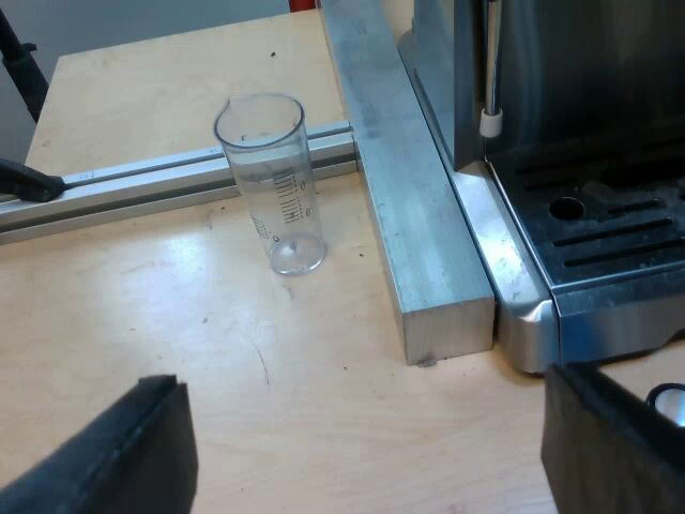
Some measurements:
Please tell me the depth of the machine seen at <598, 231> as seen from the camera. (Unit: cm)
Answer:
~35.9 cm
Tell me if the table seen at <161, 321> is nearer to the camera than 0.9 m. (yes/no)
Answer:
yes
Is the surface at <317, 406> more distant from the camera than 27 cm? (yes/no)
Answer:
yes
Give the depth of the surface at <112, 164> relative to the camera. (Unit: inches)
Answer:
~21.8 in
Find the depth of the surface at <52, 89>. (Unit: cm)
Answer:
~64.9 cm
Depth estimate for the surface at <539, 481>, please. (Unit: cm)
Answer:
~33.0 cm
